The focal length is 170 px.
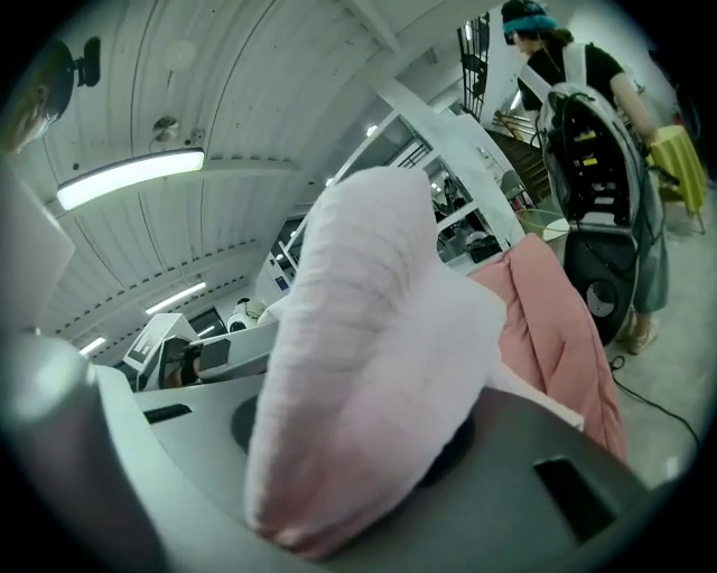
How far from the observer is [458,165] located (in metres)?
0.978

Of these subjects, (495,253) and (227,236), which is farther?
(227,236)

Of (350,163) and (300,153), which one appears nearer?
(350,163)

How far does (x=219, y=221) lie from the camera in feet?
6.347

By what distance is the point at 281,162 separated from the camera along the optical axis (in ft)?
5.928

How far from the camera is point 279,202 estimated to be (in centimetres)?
256.7

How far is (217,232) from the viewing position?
2099 millimetres

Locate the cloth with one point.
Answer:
[359,393]

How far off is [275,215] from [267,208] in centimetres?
29.6

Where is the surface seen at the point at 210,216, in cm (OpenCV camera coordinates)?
(-193.1, -84.6, 174.0)

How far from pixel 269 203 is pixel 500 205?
2.928 meters

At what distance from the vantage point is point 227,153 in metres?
1.219

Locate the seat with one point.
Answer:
(555,326)

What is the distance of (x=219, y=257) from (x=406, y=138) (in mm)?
3259

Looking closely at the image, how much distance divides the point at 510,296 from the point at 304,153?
2640mm

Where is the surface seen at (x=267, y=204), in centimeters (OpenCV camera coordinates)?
(-141.7, -121.5, 237.6)

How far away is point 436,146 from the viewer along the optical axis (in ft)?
2.806

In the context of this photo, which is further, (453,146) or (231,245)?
(231,245)

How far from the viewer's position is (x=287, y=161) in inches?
74.12
